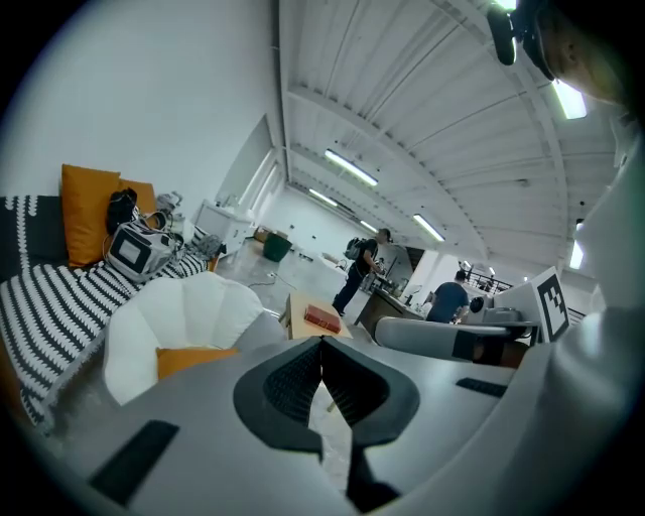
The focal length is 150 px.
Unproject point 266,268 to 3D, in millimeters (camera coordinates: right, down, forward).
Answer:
(-1155, 215, 3017)

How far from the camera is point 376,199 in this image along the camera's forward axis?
3.881 metres

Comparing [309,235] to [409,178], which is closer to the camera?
[409,178]

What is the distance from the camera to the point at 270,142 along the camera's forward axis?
9.453 ft

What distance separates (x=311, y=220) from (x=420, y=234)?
11.611 ft

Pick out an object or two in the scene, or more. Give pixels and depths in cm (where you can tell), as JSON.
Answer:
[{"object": "chair", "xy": [186, 312], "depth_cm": 57.6}, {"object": "orange cushion", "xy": [191, 360]}]

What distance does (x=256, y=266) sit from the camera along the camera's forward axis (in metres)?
2.824

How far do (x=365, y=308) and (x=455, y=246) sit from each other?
3.601 metres

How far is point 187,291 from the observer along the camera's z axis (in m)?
0.599

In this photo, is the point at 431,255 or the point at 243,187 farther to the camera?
the point at 431,255

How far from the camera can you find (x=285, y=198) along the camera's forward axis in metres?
4.668

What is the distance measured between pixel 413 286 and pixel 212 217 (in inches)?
224.90

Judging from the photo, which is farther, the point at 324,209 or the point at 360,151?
the point at 324,209

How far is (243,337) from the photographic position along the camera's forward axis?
0.728 meters

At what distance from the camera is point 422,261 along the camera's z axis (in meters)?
4.802

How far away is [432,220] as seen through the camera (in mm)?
3419

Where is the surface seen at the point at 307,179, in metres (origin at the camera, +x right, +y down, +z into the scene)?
(-0.483, -2.532, 4.591)

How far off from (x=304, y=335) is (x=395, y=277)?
501.7 cm
